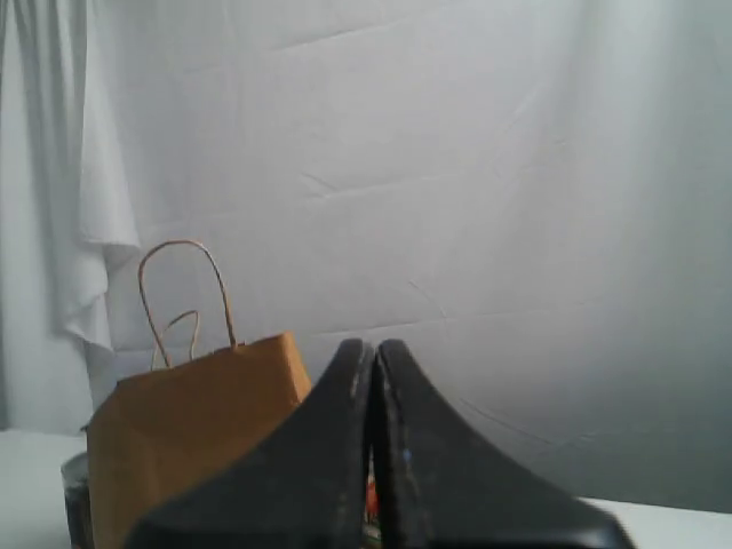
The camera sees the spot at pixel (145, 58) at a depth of 106.0 cm.
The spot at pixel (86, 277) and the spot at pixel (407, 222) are 67.5 cm apart.
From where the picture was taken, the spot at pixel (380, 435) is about 9.7 cm away.
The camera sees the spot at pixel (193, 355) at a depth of 112.4 cm.
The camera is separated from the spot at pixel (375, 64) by 92.9 cm.
